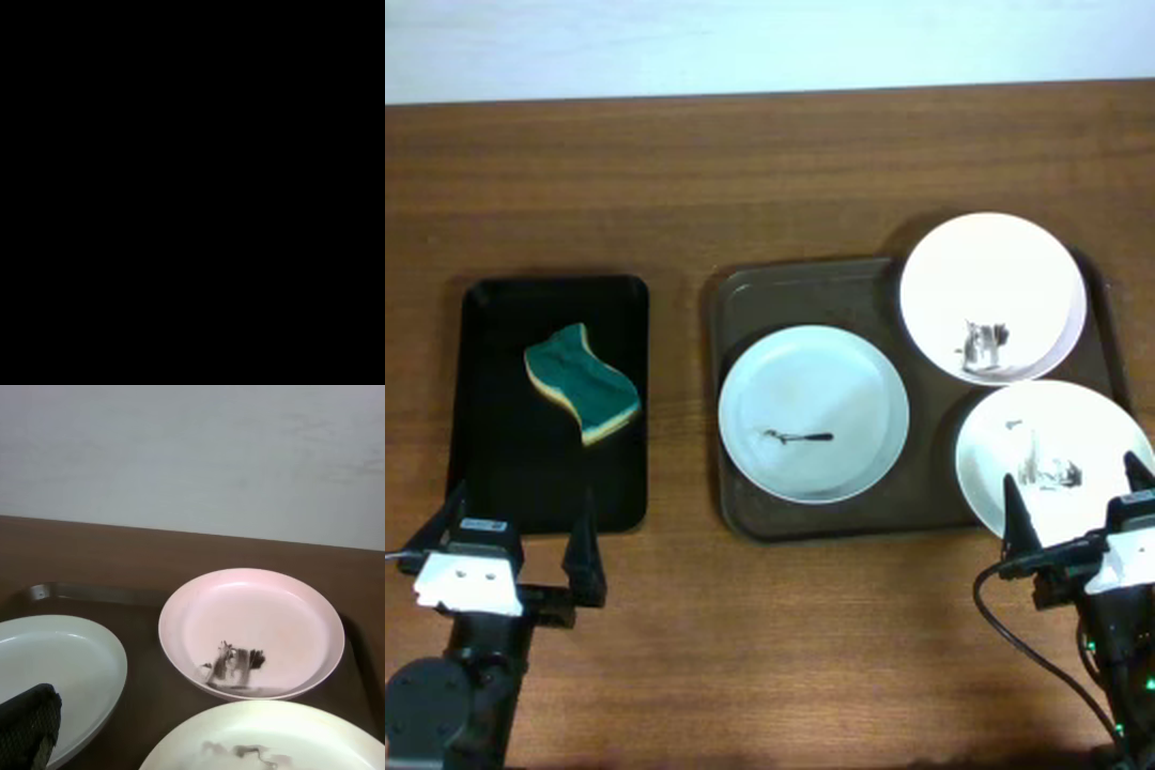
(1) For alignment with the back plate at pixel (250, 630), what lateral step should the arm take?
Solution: 2.8 centimetres to the right
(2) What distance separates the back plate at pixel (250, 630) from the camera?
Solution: ~37.6 centimetres
